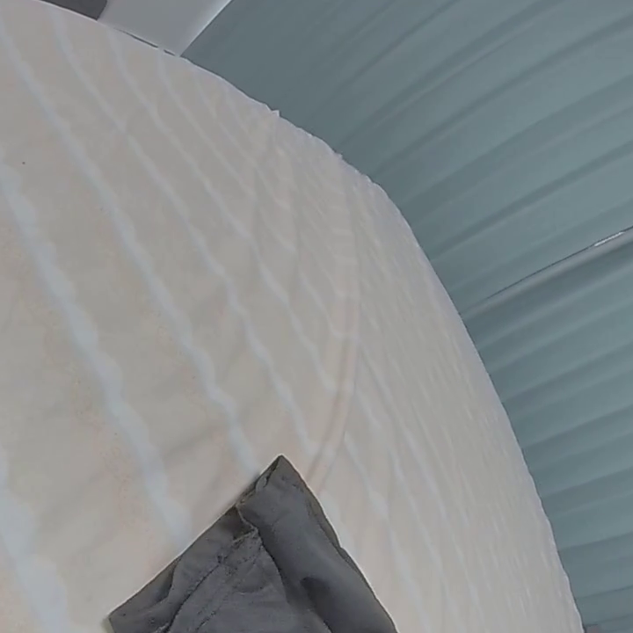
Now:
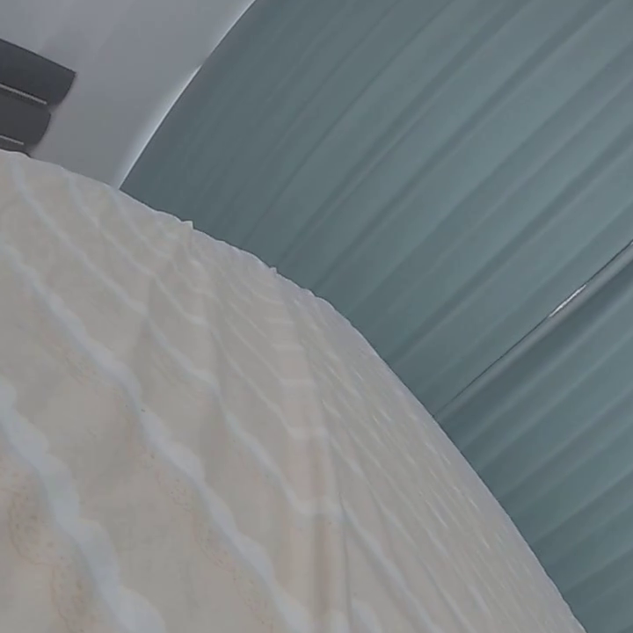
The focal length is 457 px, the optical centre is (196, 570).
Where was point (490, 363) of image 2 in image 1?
[522, 277]
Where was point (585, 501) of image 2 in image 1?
[580, 421]
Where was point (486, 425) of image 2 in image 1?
[509, 330]
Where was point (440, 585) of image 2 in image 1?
[418, 413]
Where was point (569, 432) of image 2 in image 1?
[580, 356]
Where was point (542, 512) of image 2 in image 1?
[540, 421]
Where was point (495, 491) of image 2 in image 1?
[502, 392]
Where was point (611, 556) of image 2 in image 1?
[593, 476]
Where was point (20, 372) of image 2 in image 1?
[204, 229]
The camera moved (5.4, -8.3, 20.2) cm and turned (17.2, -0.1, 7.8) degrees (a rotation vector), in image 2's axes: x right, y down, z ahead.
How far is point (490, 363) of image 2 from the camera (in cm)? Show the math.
Same point in image 1: (522, 277)
Lens distortion: too large to triangulate
Depth ≈ 116.7 cm
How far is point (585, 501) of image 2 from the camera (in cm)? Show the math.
Same point in image 1: (580, 421)
Lens distortion: too large to triangulate
Depth ≈ 111.7 cm
